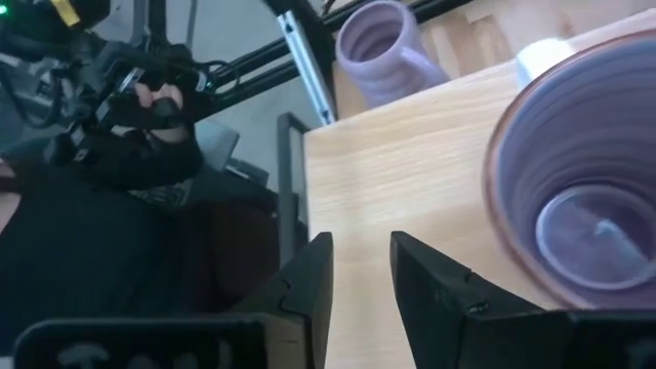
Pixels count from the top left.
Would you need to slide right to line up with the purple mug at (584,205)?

yes

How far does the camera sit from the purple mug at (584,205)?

About 165 mm from the camera.

